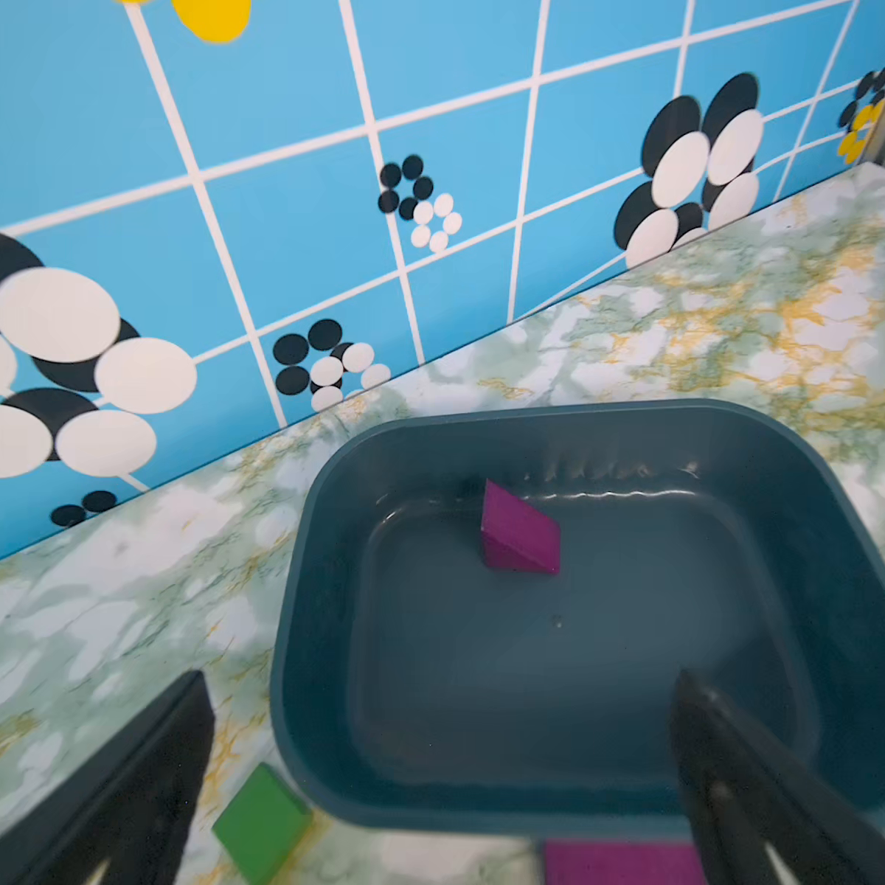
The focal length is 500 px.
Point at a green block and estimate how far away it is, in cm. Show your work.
Pixel: (260, 823)
Endpoints: (229, 802), (294, 850)
Size in pixels = sqrt((294 - 229)^2 + (850 - 802)^2) = 81 px
Physical size ≈ 3.5 cm
Distance from the camera = focal length * physical size / size in pixels = 500 * 3.5 / 81 = 21.6 cm
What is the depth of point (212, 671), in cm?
26.7
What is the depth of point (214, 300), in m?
0.30
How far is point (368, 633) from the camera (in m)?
0.27
